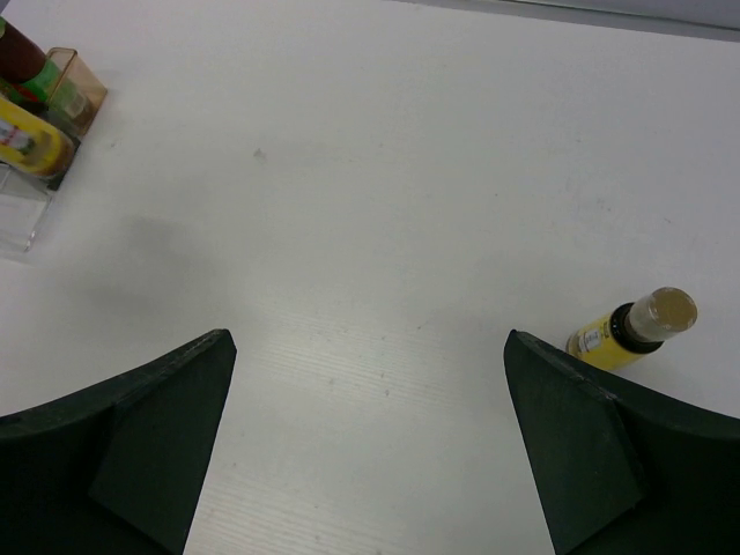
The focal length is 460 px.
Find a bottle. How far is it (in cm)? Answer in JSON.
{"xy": [630, 332], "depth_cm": 30.2}
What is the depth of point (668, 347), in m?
0.400
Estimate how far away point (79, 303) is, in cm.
48.7
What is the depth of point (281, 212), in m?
0.495
